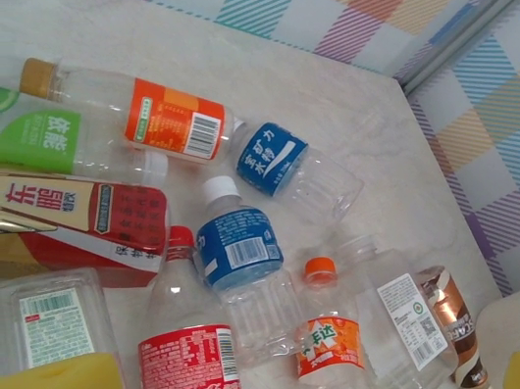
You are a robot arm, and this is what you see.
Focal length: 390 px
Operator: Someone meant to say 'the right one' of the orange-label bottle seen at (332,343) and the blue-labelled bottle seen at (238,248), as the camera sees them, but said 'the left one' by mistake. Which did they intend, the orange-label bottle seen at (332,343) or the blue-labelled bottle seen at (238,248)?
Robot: the orange-label bottle
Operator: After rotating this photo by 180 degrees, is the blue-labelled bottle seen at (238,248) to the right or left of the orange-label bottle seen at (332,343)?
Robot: right
